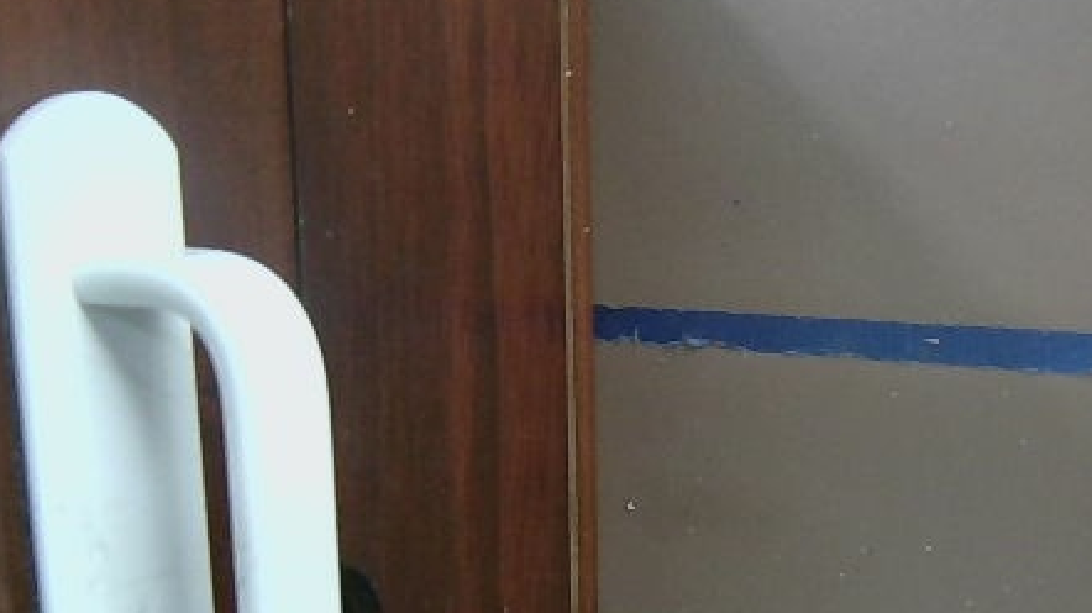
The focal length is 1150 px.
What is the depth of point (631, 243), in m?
0.302
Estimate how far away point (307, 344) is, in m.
0.155
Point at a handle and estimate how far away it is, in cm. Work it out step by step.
Position in the image: (112, 292)
Opposite edges: (34, 537), (331, 508)
Size in pixels = √((331 - 34)² + (537 - 508)²) = 298 px
Real size ≈ 4.1 cm
Distance from the camera = focal length × real size / size in pixels = 1150 × 4.1 / 298 = 15.8 cm
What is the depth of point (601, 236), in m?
0.305
